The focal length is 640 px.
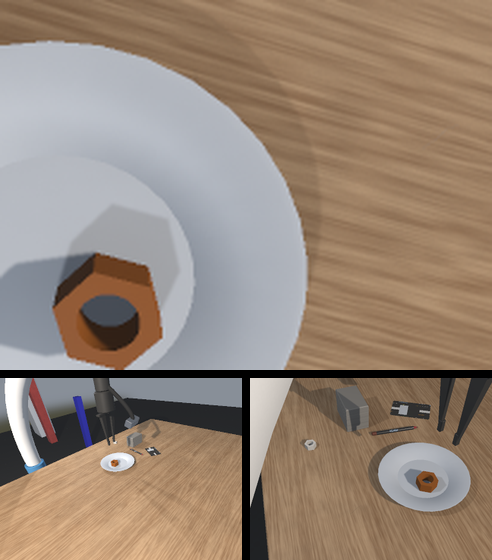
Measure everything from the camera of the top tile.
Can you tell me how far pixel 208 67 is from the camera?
202mm

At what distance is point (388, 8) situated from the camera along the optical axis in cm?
20.7

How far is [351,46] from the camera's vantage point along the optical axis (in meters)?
0.208

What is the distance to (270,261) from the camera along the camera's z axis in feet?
0.685

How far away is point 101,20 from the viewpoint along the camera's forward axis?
19.2 centimetres

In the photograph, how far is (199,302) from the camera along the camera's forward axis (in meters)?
0.217
